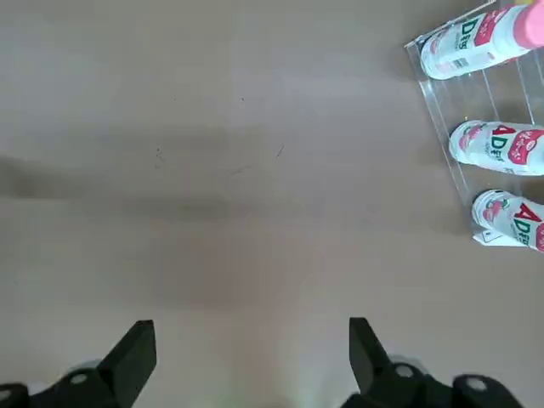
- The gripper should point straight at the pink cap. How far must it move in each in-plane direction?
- Right by 24.1 centimeters, up by 20.4 centimeters.
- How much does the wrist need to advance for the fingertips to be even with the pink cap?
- About 16.9 centimeters.
